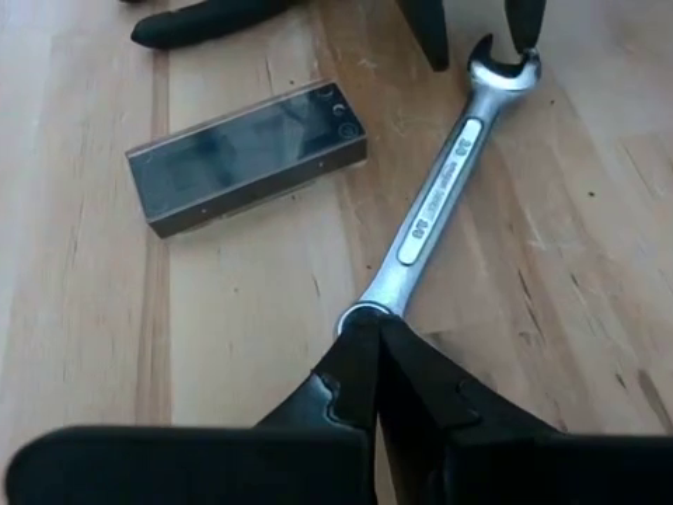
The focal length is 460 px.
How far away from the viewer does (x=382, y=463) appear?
10.4 centimetres

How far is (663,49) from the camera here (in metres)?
0.155

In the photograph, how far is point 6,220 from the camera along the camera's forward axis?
129 millimetres

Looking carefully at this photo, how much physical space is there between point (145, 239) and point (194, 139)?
1.23 inches

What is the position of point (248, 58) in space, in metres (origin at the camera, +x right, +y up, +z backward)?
(-0.030, 0.066, -0.154)

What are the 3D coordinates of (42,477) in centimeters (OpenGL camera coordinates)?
(-2.3, -1.8, -3.5)

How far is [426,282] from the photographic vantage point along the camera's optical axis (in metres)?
0.122

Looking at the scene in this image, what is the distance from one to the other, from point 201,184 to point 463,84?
9.1 centimetres

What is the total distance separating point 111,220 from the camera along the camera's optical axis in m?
0.129

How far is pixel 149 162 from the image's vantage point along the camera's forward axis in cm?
12.3

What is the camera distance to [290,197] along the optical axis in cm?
13.2

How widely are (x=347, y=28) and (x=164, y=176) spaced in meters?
0.086

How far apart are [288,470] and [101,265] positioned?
0.109 m

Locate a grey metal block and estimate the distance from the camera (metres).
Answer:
(247, 155), 0.124 metres

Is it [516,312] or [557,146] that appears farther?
[557,146]

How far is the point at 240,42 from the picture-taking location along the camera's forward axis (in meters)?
0.157

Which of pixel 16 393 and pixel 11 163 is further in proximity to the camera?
pixel 11 163
